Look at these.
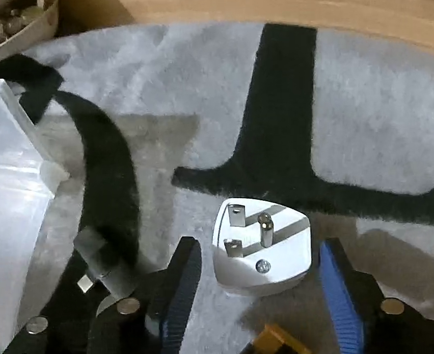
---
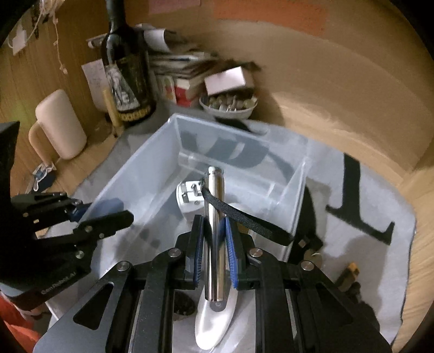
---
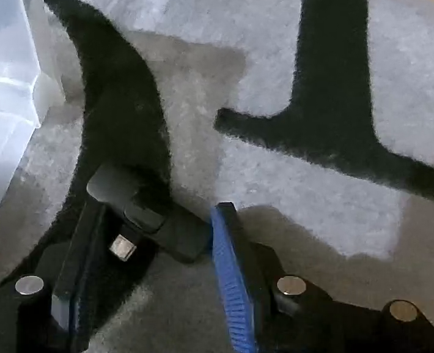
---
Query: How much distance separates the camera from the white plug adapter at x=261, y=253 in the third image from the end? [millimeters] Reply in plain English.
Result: 115 millimeters.
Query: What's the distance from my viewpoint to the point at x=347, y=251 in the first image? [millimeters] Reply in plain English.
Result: That's 137 millimeters.
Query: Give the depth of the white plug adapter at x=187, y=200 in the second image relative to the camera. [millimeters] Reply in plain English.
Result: I'd say 166 millimeters.
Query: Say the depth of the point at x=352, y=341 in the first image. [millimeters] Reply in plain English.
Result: Its depth is about 68 millimeters.
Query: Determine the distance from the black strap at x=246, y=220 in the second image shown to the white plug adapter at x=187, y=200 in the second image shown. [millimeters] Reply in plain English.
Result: 82 millimeters or so.
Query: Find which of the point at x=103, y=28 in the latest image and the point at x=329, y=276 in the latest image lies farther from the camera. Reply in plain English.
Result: The point at x=103, y=28 in the latest image is farther.
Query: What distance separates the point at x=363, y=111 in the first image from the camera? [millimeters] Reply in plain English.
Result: I'd say 174 millimeters.
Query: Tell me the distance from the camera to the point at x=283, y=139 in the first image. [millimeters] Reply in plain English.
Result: Estimated at 172 millimeters.
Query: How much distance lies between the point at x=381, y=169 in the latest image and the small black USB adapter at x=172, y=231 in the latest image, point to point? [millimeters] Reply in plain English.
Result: About 93 millimeters.
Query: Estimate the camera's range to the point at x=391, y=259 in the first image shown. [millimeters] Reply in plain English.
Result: 131 millimeters, roughly.
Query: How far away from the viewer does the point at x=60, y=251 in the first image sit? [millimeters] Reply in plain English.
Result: The depth is 152 millimeters.
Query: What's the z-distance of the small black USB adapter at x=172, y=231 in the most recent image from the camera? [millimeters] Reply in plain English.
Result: Looks like 120 millimeters.
